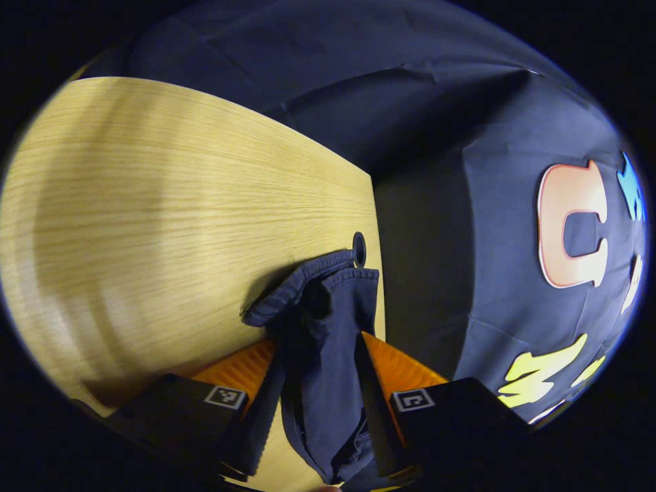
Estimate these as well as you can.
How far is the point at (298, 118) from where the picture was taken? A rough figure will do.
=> 37 cm
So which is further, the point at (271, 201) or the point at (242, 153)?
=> the point at (271, 201)
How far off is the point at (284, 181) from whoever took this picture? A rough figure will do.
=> 16 cm
